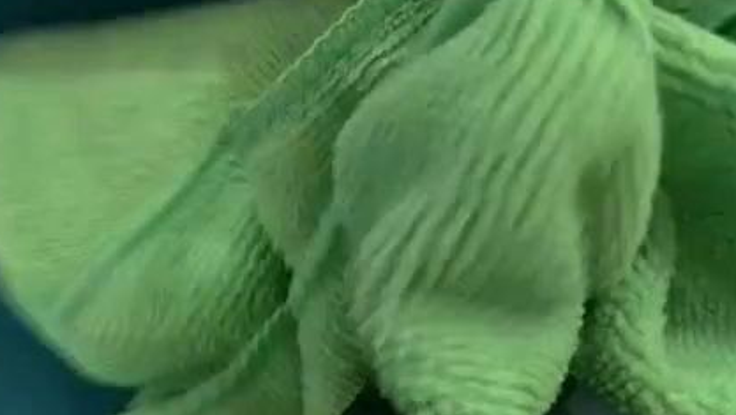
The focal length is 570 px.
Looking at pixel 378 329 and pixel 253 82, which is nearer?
pixel 378 329

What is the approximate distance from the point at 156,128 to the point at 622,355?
0.098 m

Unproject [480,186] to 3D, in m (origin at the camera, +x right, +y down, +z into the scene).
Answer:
(0.015, -0.003, 0.073)

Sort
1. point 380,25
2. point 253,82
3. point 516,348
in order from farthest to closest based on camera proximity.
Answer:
point 253,82 > point 380,25 > point 516,348

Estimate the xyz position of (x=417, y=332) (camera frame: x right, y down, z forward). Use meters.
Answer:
(0.006, 0.016, 0.073)

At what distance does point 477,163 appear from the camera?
0.074m

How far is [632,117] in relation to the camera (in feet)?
0.240

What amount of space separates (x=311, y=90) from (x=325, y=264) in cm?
3.0

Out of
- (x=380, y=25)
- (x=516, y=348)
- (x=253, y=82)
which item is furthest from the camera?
(x=253, y=82)

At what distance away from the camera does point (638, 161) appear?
0.074 meters

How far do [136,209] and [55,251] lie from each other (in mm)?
20

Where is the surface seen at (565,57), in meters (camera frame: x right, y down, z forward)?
(0.026, -0.019, 0.073)

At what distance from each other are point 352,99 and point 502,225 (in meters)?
0.038

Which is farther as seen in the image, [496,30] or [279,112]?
[279,112]

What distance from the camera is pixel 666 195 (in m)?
0.089

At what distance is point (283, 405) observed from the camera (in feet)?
0.334

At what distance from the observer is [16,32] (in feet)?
0.437

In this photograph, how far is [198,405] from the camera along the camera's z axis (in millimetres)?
109

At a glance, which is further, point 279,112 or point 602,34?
point 279,112

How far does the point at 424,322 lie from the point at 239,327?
1.85 inches

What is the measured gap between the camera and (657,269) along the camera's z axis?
0.085 m

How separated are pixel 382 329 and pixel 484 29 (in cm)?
4.3

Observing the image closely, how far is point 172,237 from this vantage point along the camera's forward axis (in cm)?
11.3
